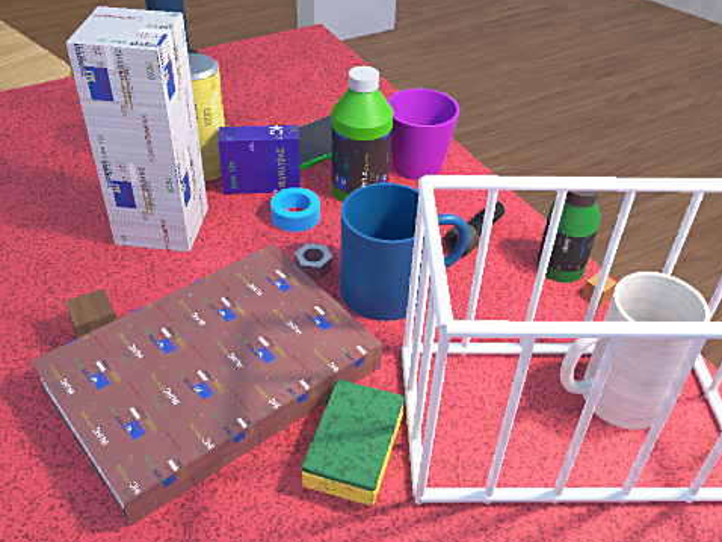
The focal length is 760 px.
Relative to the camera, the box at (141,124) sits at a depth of 26.0 inches.
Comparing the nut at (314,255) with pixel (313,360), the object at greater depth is the nut at (314,255).
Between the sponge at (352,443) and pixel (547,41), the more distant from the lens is pixel (547,41).
